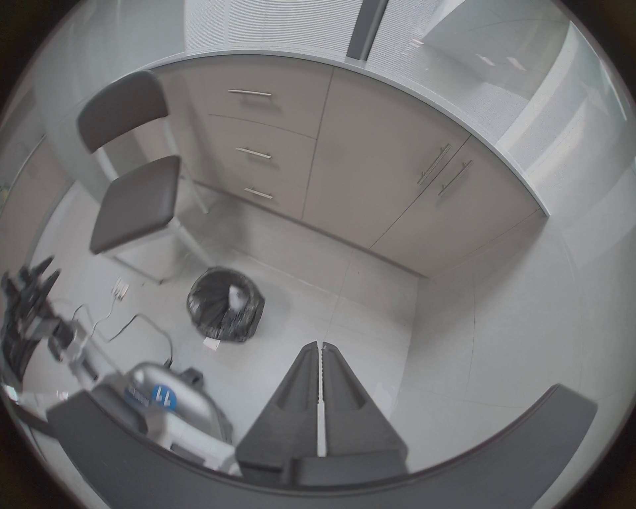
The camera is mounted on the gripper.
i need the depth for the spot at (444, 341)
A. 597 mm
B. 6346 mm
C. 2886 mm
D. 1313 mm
A
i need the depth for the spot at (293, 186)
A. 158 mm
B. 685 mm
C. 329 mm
B
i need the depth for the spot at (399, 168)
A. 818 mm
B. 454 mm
B
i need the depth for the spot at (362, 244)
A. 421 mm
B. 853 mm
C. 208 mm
B
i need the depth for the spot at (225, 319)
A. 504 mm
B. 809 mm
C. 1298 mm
A
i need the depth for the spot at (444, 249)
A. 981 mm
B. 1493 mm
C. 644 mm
C
